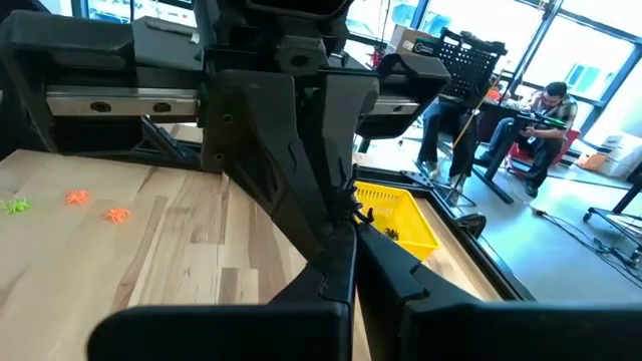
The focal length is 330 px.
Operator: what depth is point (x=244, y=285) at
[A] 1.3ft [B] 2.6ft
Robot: [A] 1.3ft
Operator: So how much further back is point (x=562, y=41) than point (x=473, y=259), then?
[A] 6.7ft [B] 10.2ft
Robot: [B] 10.2ft
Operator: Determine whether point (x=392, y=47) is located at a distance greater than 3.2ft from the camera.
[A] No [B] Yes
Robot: [B] Yes
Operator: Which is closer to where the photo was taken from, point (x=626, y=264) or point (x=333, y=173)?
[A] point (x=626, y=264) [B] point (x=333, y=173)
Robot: [B] point (x=333, y=173)
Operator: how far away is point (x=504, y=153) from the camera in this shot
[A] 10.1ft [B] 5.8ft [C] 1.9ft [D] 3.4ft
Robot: [A] 10.1ft
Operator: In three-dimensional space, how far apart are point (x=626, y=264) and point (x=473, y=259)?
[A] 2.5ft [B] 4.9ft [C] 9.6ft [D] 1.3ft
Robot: [C] 9.6ft
